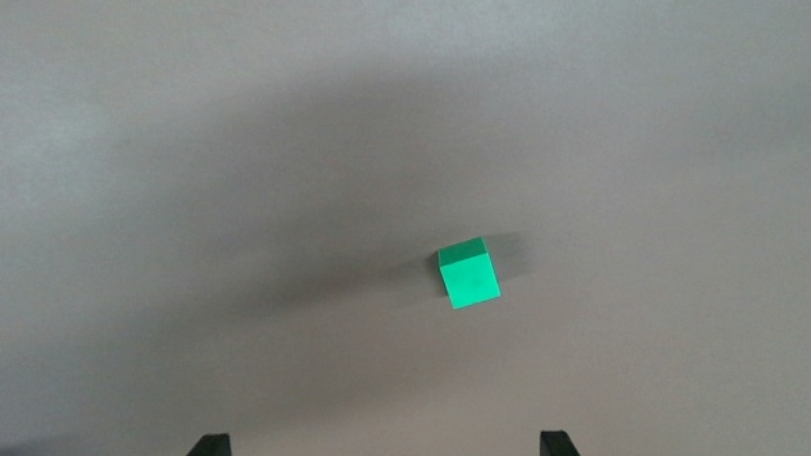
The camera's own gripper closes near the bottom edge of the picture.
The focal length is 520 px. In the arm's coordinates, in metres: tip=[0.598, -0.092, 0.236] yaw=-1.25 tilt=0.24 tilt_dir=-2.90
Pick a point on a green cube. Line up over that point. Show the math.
Green cube: pixel (464, 262)
Going straight down, the gripper lands at: (409, 217)
Gap right in the image ≈ 0.039 m
Gap up in the image ≈ -0.023 m
Image right, in the arm's axes = (cos(yaw), sin(yaw)) = (cos(-1.25), sin(-1.25)) = (0.315, -0.949)
Image up, in the arm's axes = (-sin(yaw), cos(yaw)) = (0.949, 0.315)
Move = gap right × image right + gap up × image up = 0.039 × (0.315, -0.949) + (-0.023) × (0.949, 0.315) = (-0.010, -0.044) m
Goal = tip + move = (0.598, -0.092) + (-0.010, -0.044) = (0.588, -0.136) m
Distance to move = √((-0.010)² + (-0.044)²) = 0.045 m
Lined up already (within 0.02 m)? 0.045 ≥ 0.02, so no
